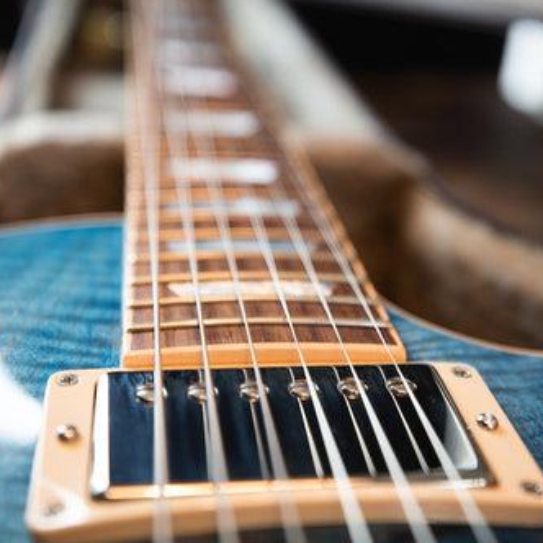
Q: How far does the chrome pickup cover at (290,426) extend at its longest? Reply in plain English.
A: 3 inches end to end.
